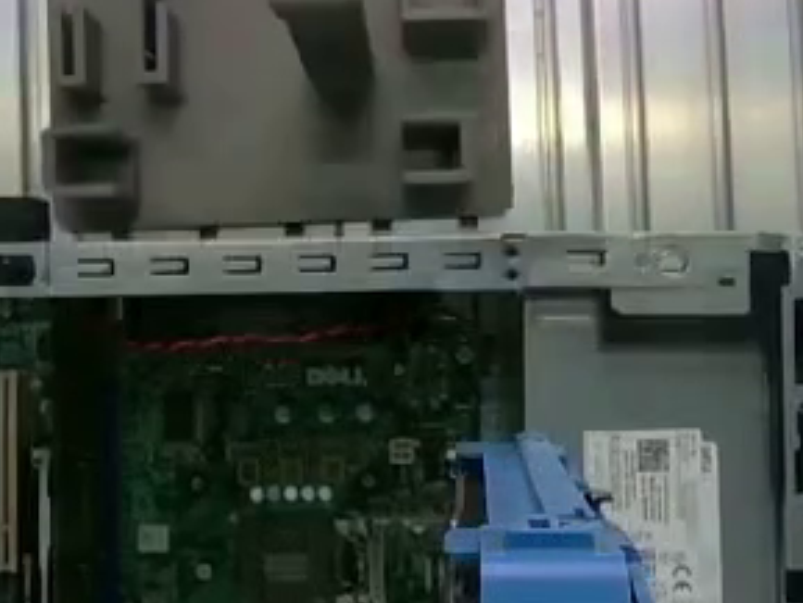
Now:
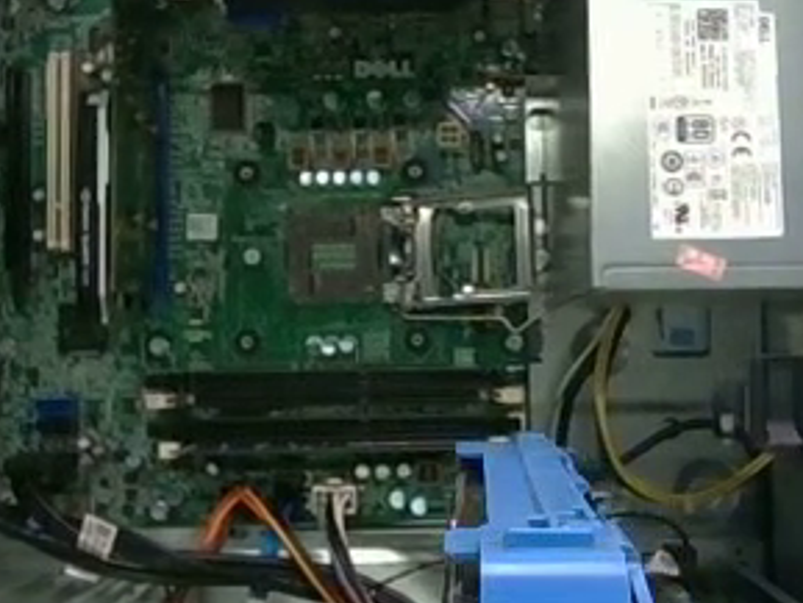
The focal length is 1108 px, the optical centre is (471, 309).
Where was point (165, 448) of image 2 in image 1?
out of view
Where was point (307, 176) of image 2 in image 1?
[258, 491]
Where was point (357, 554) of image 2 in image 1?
out of view
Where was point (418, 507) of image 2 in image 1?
out of view
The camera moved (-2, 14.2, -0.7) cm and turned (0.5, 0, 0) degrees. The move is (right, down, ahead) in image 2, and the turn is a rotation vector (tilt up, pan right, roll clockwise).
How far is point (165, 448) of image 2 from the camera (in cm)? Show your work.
In image 1: out of view, so can't triangulate
Estimated depth ≈ 45.8 cm
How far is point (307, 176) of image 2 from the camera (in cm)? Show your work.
In image 1: (258, 491)
Lens distortion: small
With the camera's turn undone = (258, 491) rotated by (-0.5, 0, 0) degrees = (258, 501)
Parallax in y = 501 − 176 = 325 px
Pixels from centre = 501 − 309 = 192 px
Depth = (focal length × move down − pixels from centre × move ahead) ÷ parallax = (1108 × 14.2 − 192 × (-0.7)) ÷ 325 = (15733.6 − (-134.4)) ÷ 325 = 15868 ÷ 325 = 48.8 cm
